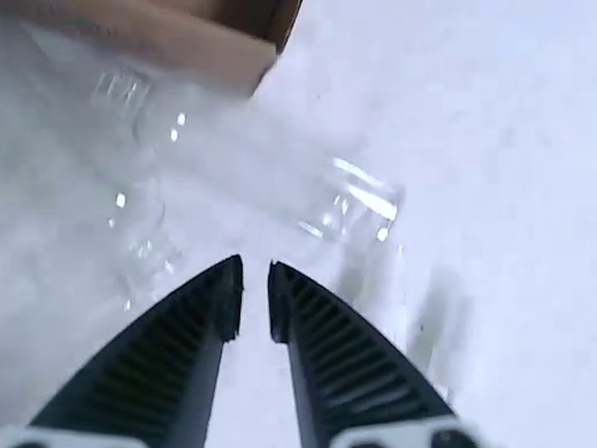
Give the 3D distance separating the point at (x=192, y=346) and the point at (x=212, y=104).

13.5 cm

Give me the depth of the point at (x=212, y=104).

21.4 cm

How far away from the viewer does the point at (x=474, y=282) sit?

23.8 cm

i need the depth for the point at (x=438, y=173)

23.6 cm

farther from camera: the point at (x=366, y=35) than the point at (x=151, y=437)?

yes

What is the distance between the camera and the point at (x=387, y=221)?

22.9 cm

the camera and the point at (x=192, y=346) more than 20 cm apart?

no

